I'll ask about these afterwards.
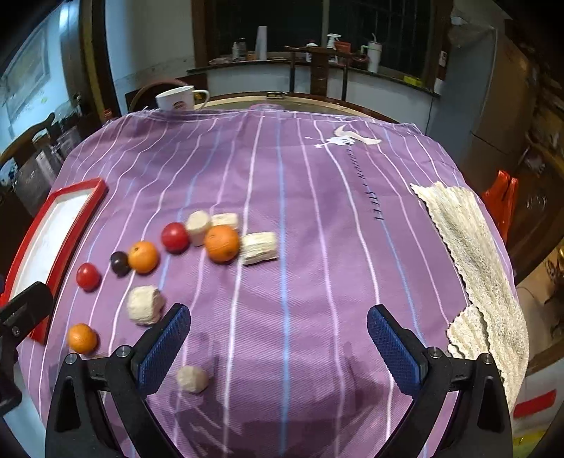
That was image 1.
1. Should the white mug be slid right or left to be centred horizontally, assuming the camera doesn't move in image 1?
right
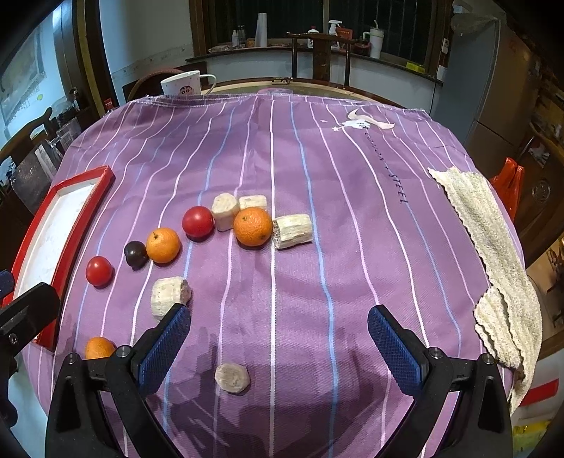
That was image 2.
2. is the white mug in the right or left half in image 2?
left
